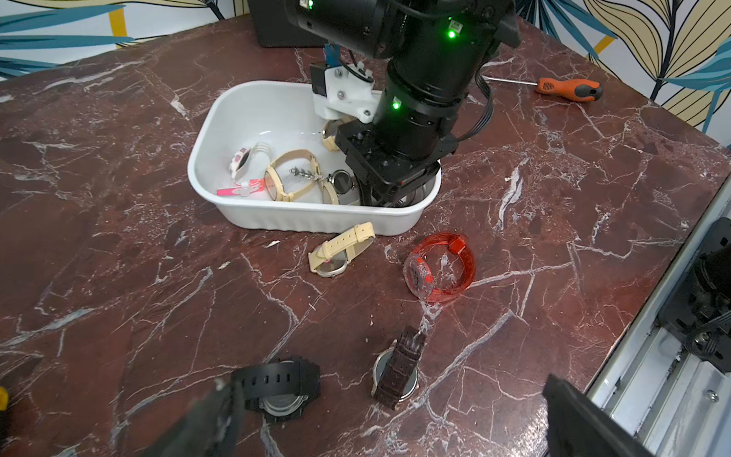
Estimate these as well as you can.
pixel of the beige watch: (x=339, y=250)
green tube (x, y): Not in view.
